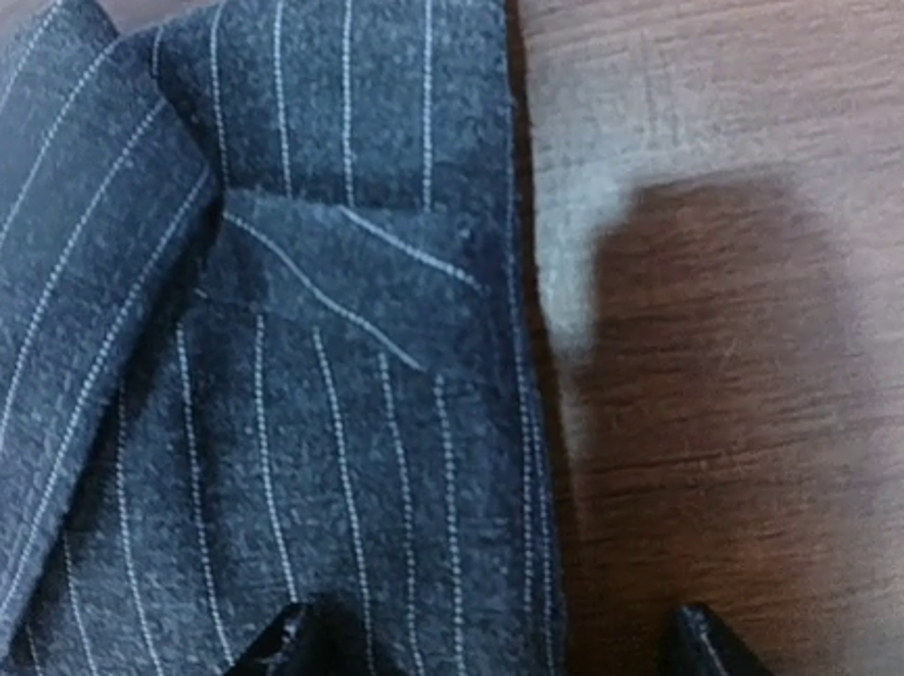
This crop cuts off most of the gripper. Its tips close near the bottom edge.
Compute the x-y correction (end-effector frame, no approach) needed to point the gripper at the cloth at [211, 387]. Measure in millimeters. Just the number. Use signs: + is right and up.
(-39, 35)
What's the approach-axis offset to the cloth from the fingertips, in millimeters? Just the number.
14
